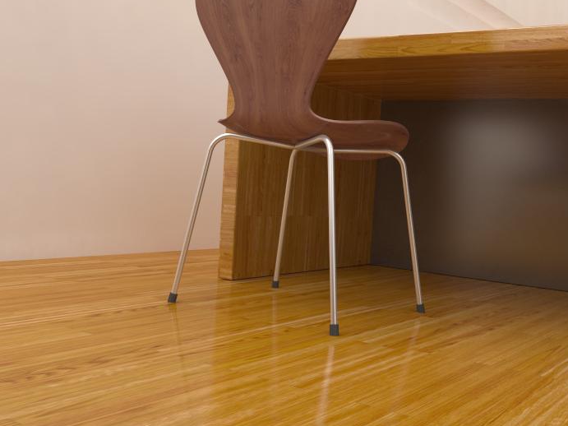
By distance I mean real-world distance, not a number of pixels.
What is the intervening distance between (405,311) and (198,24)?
1416mm

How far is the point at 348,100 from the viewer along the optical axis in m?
2.29

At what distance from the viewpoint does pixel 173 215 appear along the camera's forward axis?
2533mm

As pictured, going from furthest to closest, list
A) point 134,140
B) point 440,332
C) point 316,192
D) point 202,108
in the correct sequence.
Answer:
point 202,108 > point 134,140 > point 316,192 > point 440,332

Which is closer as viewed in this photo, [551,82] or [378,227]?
[551,82]

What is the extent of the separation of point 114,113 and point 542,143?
1.30m

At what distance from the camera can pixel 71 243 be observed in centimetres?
220

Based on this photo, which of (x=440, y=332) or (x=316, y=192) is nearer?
(x=440, y=332)

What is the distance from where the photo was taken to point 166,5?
8.01 feet

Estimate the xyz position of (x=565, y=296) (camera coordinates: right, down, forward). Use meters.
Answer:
(0.78, 0.23, 1.99)

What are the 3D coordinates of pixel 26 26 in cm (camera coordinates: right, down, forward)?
(-70, -51, 204)

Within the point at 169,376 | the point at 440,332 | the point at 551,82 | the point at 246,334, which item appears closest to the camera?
the point at 169,376

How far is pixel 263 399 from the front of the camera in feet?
2.96

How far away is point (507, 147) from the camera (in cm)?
220

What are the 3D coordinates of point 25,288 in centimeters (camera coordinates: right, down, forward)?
(-57, 17, 161)

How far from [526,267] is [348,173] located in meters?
0.62

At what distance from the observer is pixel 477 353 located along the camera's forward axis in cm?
123

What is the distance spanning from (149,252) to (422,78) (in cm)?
109

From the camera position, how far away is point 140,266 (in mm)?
2100

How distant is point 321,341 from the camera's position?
1248 millimetres

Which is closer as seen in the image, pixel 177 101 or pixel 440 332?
pixel 440 332

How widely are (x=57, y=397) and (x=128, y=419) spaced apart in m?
0.12

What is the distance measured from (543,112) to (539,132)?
0.20 ft
